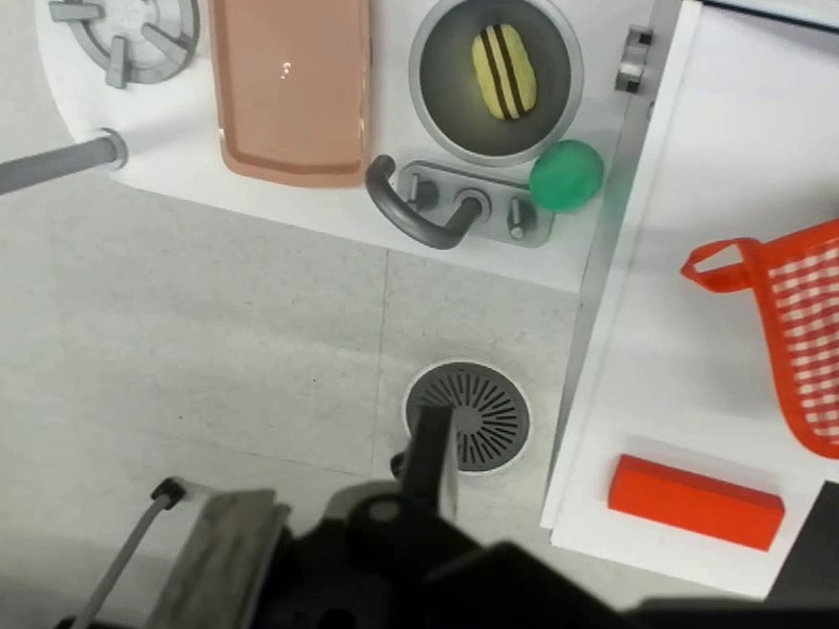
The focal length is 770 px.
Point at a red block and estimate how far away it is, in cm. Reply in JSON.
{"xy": [695, 500], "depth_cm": 42.3}
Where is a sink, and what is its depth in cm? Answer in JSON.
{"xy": [447, 100], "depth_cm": 74.0}
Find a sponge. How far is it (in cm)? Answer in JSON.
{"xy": [505, 72], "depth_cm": 71.6}
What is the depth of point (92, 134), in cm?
80.2
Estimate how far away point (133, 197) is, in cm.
135.0
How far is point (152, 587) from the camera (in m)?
1.72
